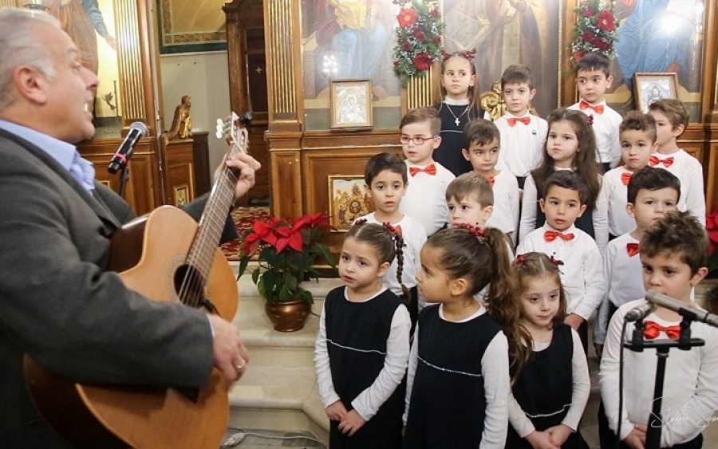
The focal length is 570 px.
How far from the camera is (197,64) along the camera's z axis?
8.89 metres

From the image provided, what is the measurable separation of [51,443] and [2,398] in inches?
5.3

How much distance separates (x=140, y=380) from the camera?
110cm

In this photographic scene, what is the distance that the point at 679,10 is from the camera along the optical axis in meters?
4.51

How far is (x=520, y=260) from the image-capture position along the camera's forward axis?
2.20 m

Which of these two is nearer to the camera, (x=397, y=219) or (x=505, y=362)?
(x=505, y=362)

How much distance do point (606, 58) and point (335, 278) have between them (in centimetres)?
261

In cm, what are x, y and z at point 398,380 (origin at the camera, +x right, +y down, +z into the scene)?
(15, 61, 223)

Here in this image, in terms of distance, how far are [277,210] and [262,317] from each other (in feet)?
3.84

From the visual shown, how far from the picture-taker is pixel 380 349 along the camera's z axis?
227 centimetres

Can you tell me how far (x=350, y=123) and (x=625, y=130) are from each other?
2321 millimetres

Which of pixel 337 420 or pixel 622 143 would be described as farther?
pixel 622 143

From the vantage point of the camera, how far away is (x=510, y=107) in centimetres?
369

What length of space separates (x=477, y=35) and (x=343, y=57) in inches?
44.2

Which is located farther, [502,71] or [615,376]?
[502,71]

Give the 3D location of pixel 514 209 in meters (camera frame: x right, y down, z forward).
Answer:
(0.86, -0.08, 3.14)

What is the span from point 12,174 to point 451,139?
3.01m

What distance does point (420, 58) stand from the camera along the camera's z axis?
4.63m

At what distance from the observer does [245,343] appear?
3.57 meters

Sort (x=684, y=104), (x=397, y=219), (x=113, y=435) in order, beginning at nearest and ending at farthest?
(x=113, y=435) → (x=397, y=219) → (x=684, y=104)

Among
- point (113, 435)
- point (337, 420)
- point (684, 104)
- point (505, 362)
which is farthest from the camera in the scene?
point (684, 104)

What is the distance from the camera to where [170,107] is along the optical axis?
29.7 feet

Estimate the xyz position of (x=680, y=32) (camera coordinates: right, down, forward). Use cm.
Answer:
(254, -152, 454)
